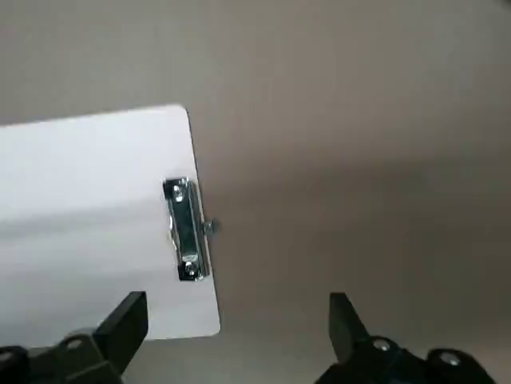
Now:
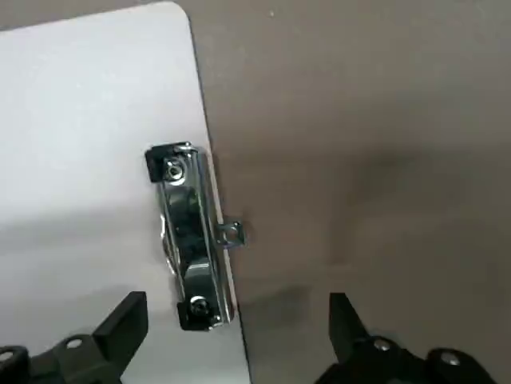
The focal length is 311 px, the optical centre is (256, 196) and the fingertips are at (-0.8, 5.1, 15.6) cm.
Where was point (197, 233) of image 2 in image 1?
[189, 227]
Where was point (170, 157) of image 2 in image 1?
[176, 185]
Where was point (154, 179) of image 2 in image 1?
[167, 197]
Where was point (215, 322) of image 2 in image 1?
[198, 277]
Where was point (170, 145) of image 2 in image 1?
[176, 179]
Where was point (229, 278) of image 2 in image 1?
[207, 253]
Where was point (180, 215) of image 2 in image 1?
[180, 218]
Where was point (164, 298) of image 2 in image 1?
[168, 262]
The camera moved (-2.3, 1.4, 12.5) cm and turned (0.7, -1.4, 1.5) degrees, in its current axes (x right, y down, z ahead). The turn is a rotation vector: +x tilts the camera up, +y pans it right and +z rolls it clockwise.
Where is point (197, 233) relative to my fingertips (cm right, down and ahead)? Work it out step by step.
Match in image 1: (189, 227)
Lens distortion: small
Corrected for the turn = (189, 227) rotated by (-0.7, 1.4, -1.5) degrees = (198, 232)
Shift in x = 198 - 197 = 1 px, too small to triangulate
Depth by eye ~ 14.7 cm
Right of the camera = (x - centre x) * depth / focal length = (197 - 256) * 14.7 / 311 = -2.8 cm
Down from the camera = (y - centre y) * depth / focal length = (233 - 196) * 14.7 / 311 = 1.7 cm
Offset = (right, down, depth) - fingertips = (-2.8, 1.7, 14.7) - (-0.8, 5.1, 15.6) = (-2.0, -3.4, -0.9) cm
Would the fingertips close on that exact spot? no
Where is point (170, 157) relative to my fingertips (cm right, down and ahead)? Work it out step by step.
Match in image 1: (176, 185)
Lens distortion: small
Corrected for the turn = (176, 185) rotated by (-0.7, 1.4, -1.5) degrees = (184, 191)
Shift in y = 191 - 157 = 34 px
Pixels from centre = 191 - 196 = -5 px
Depth = (focal length * move down - pixels from centre * move ahead) / shift = (311 * 1.4 - (-5) * 12.5) / 34 = (435.4 - (-62.5)) / 34 = 497.9 / 34 = 14.6 cm
Right of the camera = (x - centre x) * depth / focal length = (170 - 256) * 14.6 / 311 = -4.0 cm
Down from the camera = (y - centre y) * depth / focal length = (157 - 196) * 14.6 / 311 = -1.8 cm
Offset = (right, down, depth) - fingertips = (-4.0, -1.8, 14.6) - (-0.8, 5.1, 15.6) = (-3.2, -6.9, -1.0) cm
Would the fingertips close on that exact spot? no
